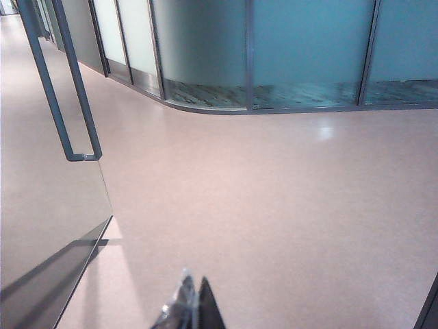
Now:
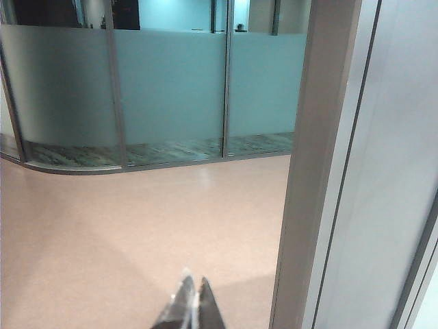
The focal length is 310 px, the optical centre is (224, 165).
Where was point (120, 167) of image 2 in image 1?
[245, 109]
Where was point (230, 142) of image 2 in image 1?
[368, 91]
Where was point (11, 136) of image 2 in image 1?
[155, 75]
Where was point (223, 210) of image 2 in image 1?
[353, 160]
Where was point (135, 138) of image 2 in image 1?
[262, 80]
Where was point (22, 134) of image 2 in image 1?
[163, 73]
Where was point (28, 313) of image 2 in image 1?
[158, 220]
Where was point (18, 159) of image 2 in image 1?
[158, 97]
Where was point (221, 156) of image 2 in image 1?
[355, 104]
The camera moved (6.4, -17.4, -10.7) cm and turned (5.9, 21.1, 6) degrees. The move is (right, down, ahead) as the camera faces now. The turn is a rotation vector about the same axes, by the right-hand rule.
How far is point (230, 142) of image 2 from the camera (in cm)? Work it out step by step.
Match in image 1: (368, 91)
Lens distortion: small
Without the rotation = (368, 91) rotated by (-5.9, -21.1, -6) degrees = (238, 122)
Shift in y = 122 - 142 = -20 px
Pixels from centre = 122 - 165 = -43 px
Depth = (focal length × move down - pixels from centre × move ahead) / shift = (310 × (-17.4) - (-43) × (-10.7)) / (-20) = (-5394 - 460.1) / (-20) = -5854.1 / (-20) = 292.7 cm
